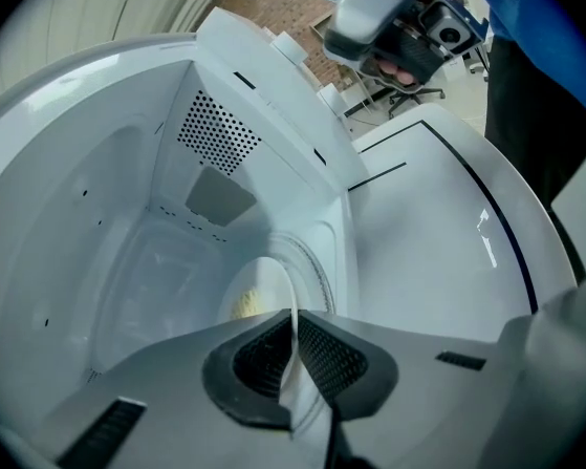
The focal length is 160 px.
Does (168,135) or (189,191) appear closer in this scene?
(168,135)

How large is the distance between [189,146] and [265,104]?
8.1 cm

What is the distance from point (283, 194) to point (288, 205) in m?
0.016

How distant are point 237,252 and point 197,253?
0.078 meters

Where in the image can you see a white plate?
(268, 282)

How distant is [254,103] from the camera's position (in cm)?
9.8

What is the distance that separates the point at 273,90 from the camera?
110 millimetres

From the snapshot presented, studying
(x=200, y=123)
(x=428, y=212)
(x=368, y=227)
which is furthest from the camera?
(x=368, y=227)

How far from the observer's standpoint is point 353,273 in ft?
0.445

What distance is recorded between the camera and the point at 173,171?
151mm

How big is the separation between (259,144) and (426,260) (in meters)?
0.180

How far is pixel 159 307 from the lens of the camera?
7.58 inches

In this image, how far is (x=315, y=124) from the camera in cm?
13.8

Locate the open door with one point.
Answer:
[448,239]

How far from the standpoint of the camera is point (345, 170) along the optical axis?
180 mm

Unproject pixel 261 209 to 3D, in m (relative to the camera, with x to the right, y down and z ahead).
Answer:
(-0.040, -0.032, 0.196)

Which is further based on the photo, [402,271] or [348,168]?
[348,168]

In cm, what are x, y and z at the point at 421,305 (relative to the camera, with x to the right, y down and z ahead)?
(10.8, 6.0, 10.5)

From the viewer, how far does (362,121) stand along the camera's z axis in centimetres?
167.9
